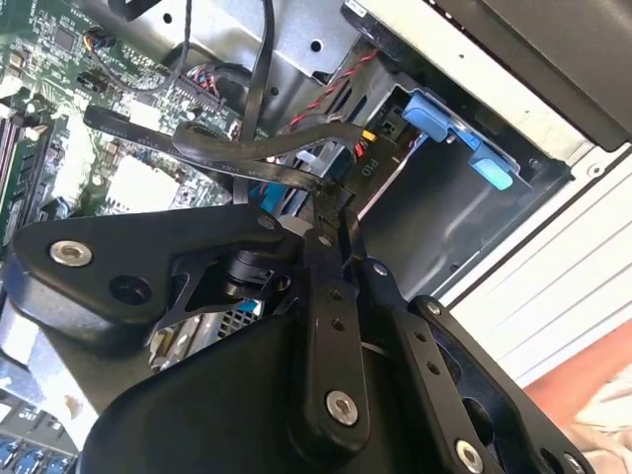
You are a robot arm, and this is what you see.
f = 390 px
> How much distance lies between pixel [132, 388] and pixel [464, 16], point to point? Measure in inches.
Roughly 4.7in.
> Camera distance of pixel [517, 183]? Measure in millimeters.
Approximately 159mm.
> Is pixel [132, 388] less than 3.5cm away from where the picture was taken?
No
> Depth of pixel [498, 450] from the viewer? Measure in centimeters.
Looks like 8.3cm.
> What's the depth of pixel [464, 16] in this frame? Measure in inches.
Around 4.2in.
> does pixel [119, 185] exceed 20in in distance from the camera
No
